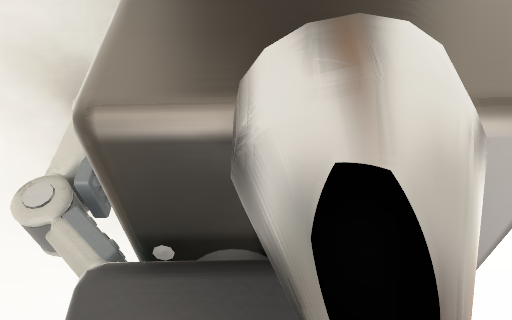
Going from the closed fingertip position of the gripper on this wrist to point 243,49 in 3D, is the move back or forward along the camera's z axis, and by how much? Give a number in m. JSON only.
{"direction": "back", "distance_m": 0.083}

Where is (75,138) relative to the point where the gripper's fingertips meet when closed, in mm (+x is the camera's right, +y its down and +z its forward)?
(-43, 12, -18)

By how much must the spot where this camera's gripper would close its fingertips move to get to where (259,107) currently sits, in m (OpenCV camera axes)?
(0.001, 0.014, -0.095)

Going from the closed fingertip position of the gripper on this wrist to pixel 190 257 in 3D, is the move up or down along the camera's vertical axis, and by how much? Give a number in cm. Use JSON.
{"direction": "down", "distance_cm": 2.8}

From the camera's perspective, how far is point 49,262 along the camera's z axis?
0.637 feet

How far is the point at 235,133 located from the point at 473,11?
1.12 inches

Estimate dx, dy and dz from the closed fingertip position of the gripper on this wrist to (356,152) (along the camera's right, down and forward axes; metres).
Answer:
(0.006, 0.017, -0.099)

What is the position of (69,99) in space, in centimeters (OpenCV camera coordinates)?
(-5.4, -1.7, 11.8)

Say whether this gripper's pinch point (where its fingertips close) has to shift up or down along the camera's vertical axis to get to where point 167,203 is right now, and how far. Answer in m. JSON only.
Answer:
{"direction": "down", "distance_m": 0.021}

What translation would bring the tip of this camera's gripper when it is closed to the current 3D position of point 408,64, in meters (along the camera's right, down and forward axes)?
(0.009, 0.012, -0.097)

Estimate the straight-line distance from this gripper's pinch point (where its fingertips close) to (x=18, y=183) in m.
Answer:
0.093

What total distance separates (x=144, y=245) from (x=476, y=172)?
35mm

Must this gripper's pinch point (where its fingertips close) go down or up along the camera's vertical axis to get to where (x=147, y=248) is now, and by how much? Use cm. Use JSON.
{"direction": "down", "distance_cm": 2.7}

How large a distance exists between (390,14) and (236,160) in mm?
25

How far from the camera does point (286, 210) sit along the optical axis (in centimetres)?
2.1

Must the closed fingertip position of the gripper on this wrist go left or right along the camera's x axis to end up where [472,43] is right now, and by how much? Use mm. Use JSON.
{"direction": "right", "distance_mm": 20}

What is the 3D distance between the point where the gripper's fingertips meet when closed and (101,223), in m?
0.090

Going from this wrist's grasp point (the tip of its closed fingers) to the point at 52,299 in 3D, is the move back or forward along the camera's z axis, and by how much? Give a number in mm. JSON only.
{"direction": "forward", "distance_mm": 108}

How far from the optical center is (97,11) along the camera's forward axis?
0.320ft

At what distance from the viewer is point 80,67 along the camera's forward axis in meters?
0.110
